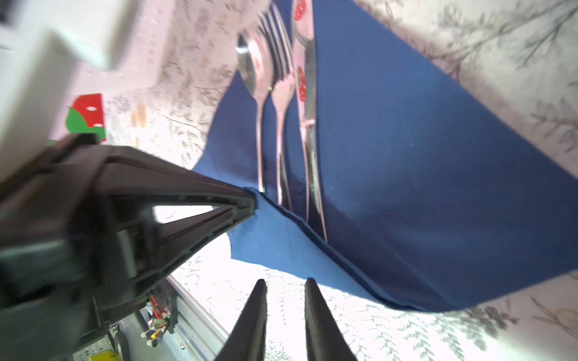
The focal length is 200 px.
closer to camera (point (419, 217) vs the utensils at (282, 109)) ... Point (419, 217)
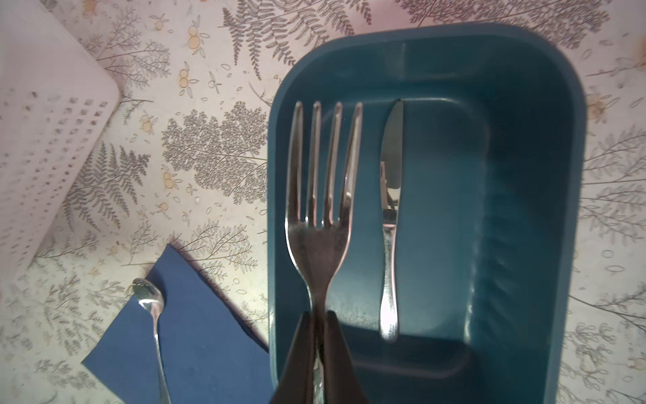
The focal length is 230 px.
closer to camera (point (418, 383) vs the teal tray at (525, 175)) ... The teal tray at (525, 175)
